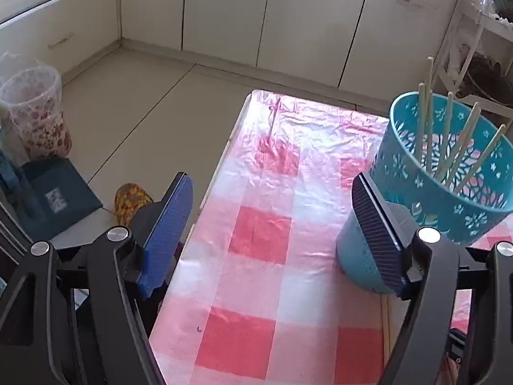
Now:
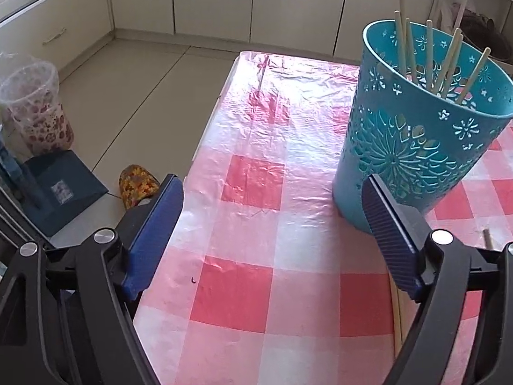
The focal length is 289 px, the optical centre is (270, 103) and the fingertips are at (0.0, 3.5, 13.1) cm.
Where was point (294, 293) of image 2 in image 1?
[294, 344]
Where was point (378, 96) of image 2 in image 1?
[398, 182]
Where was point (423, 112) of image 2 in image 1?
[440, 203]
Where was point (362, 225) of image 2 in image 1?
[362, 282]
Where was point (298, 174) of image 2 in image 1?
[304, 229]
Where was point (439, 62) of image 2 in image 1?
[455, 134]
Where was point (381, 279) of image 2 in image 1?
[376, 334]
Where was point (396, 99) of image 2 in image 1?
[416, 190]
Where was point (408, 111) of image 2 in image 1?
[425, 199]
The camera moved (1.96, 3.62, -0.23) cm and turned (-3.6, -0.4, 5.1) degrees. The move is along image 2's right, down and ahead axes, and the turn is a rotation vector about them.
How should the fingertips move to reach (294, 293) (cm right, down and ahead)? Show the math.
Same point in image 1: (294, 344)
Lens distortion: too large to triangulate
Depth by eye ≈ 18.7 cm
Right of the camera ≈ 1.8 cm
Down from the camera ≈ 14.7 cm
Offset = (right, down, depth) - fingertips = (1.8, 14.7, 18.7) - (0.0, 3.5, 13.1) = (1.8, 11.2, 5.6) cm
Between the fingers? no
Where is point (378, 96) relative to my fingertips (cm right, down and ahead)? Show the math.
Same point in image 1: (398, 182)
Lens distortion: too large to triangulate
Depth by eye ≈ 17.0 cm
Right of the camera ≈ 6.7 cm
Down from the camera ≈ -0.4 cm
Offset = (right, down, depth) - fingertips = (6.7, -0.4, 17.0) - (0.0, 3.5, 13.1) = (6.7, -3.9, 3.9) cm
Between the fingers? no
